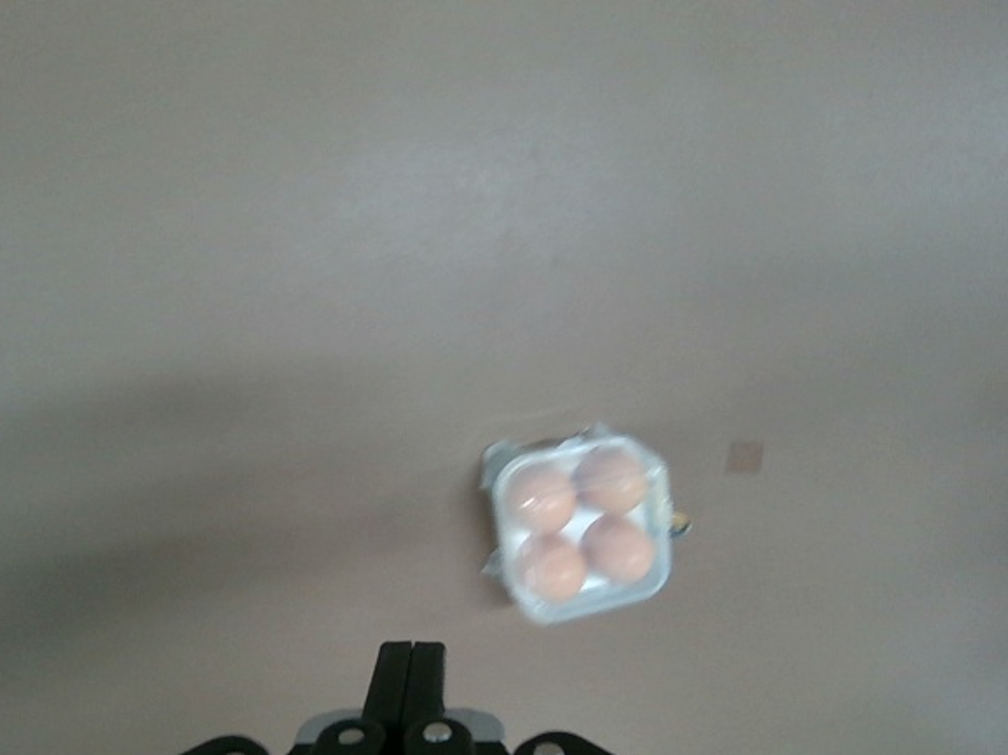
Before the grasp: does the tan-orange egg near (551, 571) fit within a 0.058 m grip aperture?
Yes
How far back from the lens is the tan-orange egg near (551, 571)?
40.5 cm
